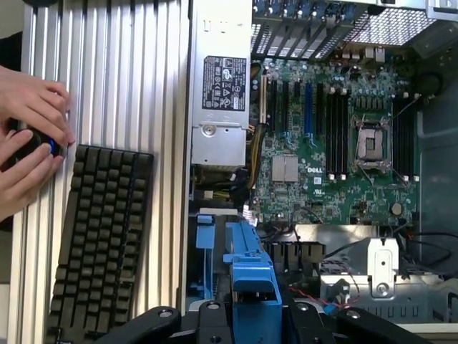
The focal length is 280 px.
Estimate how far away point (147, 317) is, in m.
0.091
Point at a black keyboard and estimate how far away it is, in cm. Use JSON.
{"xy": [91, 302], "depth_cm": 43.7}
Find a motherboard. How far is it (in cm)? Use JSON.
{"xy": [339, 160], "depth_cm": 48.8}
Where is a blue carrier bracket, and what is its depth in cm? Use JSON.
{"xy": [256, 307], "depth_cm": 10.2}
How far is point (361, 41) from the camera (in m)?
0.458
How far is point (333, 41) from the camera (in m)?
0.429
